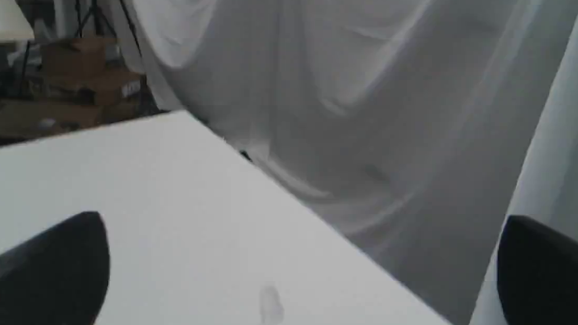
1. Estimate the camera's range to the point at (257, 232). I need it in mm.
561 mm
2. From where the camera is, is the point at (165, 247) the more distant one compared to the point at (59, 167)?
nope
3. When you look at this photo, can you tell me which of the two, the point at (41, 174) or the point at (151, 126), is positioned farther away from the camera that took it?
the point at (151, 126)
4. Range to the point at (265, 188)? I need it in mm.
648 mm
